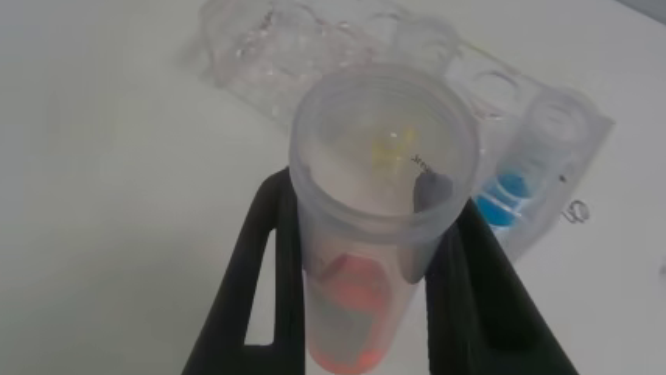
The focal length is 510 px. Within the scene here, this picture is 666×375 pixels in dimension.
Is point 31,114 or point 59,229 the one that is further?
point 31,114

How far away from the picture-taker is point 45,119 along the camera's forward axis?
0.353 m

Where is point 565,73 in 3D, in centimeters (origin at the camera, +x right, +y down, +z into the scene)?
(17.4, -8.5, 38.6)

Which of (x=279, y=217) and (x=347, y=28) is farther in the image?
(x=347, y=28)

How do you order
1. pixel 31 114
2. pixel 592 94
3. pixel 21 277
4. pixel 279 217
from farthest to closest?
1. pixel 592 94
2. pixel 31 114
3. pixel 21 277
4. pixel 279 217

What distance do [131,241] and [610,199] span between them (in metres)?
0.316

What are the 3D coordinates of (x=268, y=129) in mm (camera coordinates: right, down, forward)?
(-45, -40, 355)

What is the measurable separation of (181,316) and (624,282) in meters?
0.275

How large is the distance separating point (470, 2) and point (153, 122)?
0.867ft

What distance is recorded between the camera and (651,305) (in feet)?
1.022

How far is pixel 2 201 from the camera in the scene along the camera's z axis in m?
0.325

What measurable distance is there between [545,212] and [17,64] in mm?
392

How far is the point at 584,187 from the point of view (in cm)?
34.5

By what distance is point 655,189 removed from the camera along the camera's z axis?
34.6 centimetres

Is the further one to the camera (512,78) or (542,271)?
(512,78)

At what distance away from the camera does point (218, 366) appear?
0.248ft

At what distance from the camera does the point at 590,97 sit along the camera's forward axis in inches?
14.86

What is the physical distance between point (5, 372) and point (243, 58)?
0.842 ft

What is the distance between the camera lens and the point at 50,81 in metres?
0.367

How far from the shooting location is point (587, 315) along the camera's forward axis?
308mm

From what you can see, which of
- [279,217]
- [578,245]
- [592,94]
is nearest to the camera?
[279,217]

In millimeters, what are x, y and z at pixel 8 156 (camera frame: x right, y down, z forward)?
(-223, -21, 339)
